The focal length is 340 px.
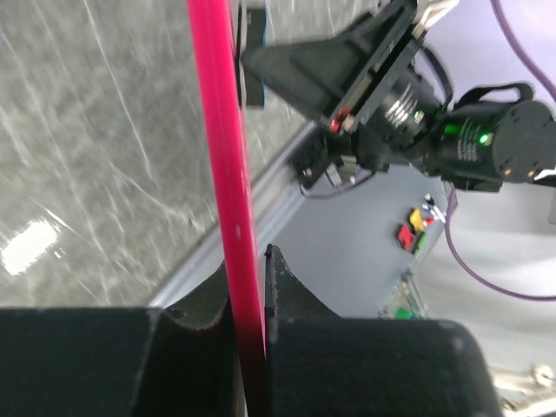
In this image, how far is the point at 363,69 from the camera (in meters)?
0.245

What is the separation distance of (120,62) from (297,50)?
0.212m

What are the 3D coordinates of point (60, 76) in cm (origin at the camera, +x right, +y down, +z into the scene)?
(-20.6, -12.8, 32.1)

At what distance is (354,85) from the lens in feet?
0.817

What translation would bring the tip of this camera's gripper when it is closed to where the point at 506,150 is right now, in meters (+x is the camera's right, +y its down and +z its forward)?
(0.160, -0.058, 0.077)

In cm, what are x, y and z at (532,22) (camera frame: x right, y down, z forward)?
(40.4, -29.7, 53.1)

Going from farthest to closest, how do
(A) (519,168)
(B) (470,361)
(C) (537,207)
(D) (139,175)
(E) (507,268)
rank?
(E) (507,268)
(C) (537,207)
(D) (139,175)
(A) (519,168)
(B) (470,361)

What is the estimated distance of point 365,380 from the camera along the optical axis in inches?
1.17

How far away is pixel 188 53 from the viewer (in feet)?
1.303

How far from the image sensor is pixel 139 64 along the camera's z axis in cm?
36.4

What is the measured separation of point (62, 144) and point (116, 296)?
18.0 centimetres

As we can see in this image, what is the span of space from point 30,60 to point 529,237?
1.226 meters

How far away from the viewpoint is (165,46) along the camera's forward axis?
0.378 metres

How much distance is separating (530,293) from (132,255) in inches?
53.46

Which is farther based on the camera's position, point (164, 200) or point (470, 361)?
point (164, 200)

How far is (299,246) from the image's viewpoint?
587mm

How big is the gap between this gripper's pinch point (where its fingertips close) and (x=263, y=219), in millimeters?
374

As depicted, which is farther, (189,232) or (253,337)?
(189,232)

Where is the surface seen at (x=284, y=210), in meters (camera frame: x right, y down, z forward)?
(0.012, 0.000, 0.546)

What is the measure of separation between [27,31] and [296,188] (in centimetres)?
38.1

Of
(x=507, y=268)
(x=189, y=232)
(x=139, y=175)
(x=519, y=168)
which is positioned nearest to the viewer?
(x=519, y=168)

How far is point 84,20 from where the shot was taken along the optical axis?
325 mm

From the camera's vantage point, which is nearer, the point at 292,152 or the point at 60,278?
the point at 60,278

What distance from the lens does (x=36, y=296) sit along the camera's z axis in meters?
0.344

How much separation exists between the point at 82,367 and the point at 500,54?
0.756 meters

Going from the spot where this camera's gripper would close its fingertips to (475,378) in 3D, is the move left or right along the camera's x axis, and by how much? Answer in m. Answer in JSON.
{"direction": "right", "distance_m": 0.024}

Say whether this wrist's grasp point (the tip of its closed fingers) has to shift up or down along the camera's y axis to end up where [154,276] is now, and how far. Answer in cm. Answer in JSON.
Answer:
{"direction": "down", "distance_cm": 6.5}
